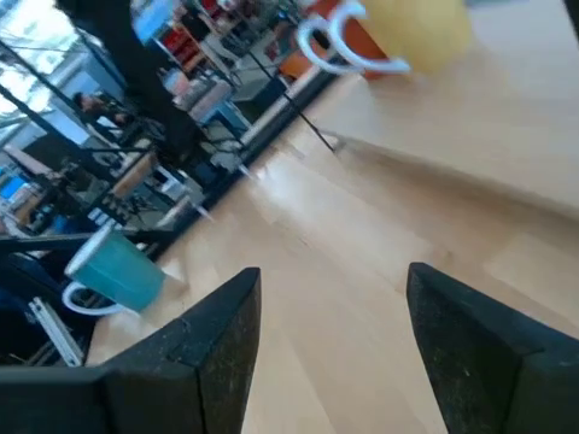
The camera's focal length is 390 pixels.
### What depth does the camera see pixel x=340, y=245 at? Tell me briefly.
Maybe 377 millimeters.

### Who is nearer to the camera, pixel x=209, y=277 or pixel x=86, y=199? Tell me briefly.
Should be pixel x=209, y=277.

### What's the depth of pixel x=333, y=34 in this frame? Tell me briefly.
Roughly 350 millimeters.

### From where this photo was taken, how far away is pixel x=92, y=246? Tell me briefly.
That's 585 millimeters.

